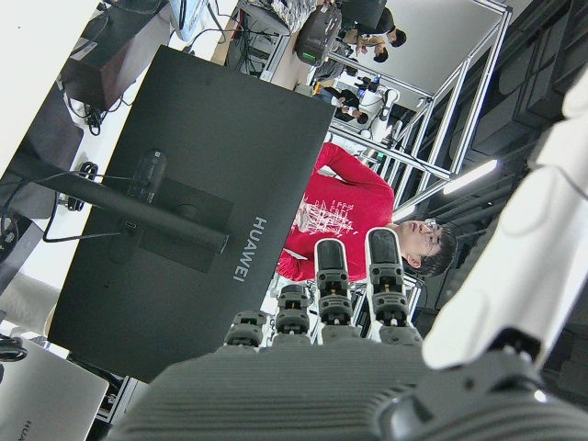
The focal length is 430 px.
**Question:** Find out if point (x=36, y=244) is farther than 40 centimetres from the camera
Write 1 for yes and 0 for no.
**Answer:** 1

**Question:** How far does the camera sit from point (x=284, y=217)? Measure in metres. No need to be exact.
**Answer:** 0.69 metres

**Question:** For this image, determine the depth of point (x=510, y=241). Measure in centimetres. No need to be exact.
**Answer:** 10 centimetres

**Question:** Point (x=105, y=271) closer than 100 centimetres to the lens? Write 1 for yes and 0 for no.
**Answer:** 1

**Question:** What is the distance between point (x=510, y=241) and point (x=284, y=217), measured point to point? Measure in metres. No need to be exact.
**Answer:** 0.59 metres

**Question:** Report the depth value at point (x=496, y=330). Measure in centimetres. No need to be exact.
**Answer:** 9 centimetres

